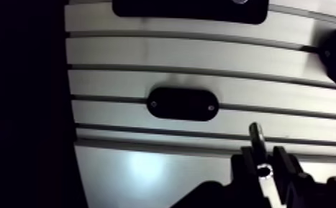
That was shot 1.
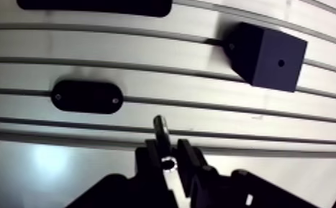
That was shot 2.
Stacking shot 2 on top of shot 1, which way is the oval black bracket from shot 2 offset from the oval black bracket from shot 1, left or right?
Left
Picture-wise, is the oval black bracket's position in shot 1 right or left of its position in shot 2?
Right
